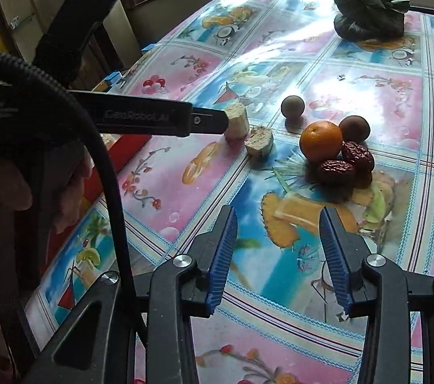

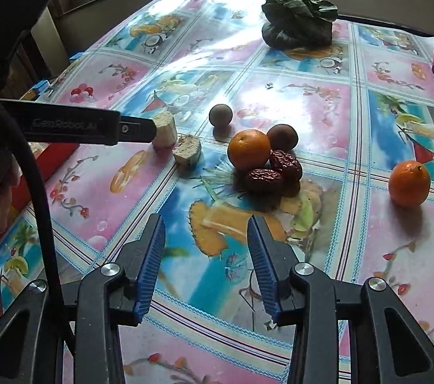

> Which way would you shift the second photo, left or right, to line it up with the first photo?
Right
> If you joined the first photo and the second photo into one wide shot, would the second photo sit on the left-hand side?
No
